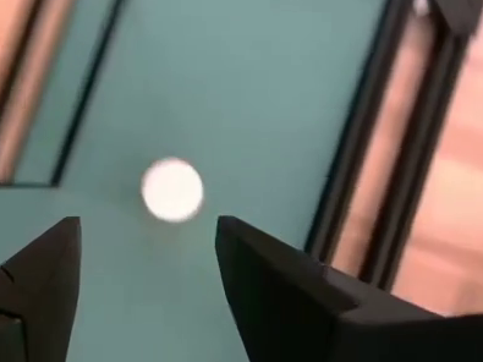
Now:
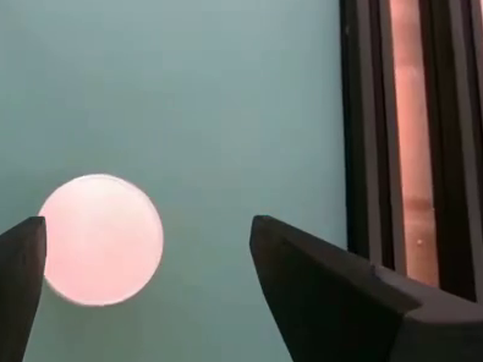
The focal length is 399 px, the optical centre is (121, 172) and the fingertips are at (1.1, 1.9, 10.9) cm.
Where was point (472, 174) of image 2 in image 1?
[395, 221]
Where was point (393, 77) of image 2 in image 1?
[371, 143]
